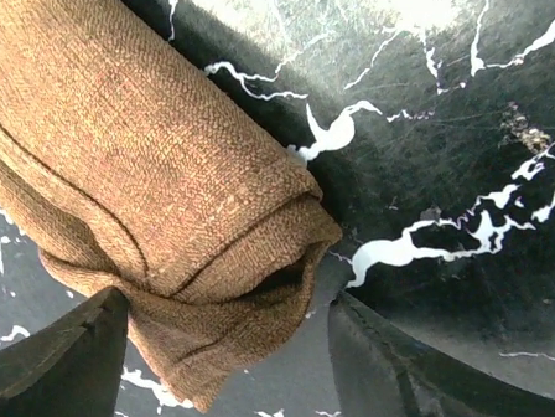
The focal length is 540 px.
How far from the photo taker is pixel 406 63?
0.12 meters

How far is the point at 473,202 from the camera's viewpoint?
0.13 m

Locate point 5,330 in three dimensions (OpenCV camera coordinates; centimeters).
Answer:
(-13.0, 5.8, 24.3)

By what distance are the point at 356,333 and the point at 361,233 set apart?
34mm

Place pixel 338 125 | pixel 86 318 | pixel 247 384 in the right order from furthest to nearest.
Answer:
1. pixel 247 384
2. pixel 338 125
3. pixel 86 318

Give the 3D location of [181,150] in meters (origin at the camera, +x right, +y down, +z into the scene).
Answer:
(-0.023, -0.014, 0.126)

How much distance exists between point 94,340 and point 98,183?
0.05m

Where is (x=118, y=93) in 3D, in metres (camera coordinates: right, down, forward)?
(-0.039, -0.028, 0.128)

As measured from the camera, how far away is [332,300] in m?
0.14

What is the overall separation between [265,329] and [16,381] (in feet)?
0.22

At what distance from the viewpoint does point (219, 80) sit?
0.14 metres

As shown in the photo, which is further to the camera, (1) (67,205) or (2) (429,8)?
(1) (67,205)

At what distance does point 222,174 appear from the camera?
12.3 centimetres

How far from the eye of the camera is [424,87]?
121 mm

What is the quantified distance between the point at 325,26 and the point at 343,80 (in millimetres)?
13

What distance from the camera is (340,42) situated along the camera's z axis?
126mm

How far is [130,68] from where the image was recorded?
0.13 m

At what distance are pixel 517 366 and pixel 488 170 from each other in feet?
0.17

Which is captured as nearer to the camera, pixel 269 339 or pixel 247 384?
pixel 269 339

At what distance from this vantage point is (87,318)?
112 millimetres

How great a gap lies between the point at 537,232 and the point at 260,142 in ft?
0.21

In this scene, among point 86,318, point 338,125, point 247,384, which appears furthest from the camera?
point 247,384
